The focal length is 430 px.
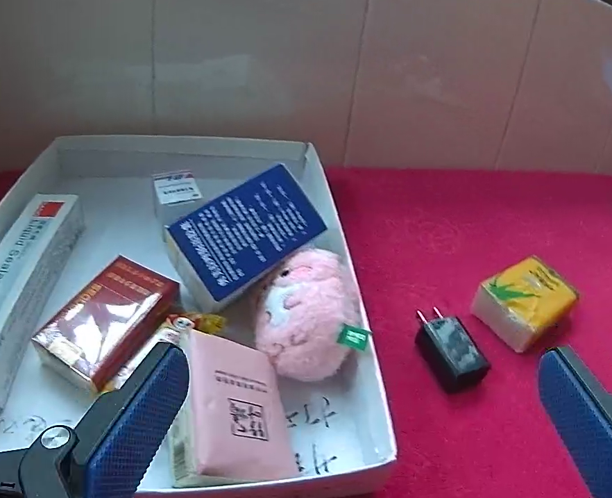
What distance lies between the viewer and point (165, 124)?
1.284 feet

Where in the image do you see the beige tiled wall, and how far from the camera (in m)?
(438, 59), 0.396 m

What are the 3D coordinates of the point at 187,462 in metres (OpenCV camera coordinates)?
(-0.048, 0.082, 0.148)

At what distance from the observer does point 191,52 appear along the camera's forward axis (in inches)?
13.96

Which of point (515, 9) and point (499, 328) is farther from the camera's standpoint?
point (515, 9)

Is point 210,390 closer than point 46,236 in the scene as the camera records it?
Yes

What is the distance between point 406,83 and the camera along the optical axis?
1.340ft

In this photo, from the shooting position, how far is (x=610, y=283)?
32.4 centimetres

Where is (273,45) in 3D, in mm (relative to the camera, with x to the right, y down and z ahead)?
(-35, -187, 364)

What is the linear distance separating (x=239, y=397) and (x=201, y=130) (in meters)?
0.30

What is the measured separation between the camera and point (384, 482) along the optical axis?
17.2 centimetres

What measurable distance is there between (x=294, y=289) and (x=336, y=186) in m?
0.22

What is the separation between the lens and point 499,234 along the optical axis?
373mm

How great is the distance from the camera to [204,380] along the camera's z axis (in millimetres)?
174

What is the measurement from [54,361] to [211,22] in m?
0.30

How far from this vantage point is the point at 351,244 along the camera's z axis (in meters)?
0.34

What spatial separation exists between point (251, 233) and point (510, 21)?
1.218 ft

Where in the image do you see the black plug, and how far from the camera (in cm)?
(452, 355), 23.1 cm

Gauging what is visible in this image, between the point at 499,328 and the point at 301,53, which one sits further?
the point at 301,53
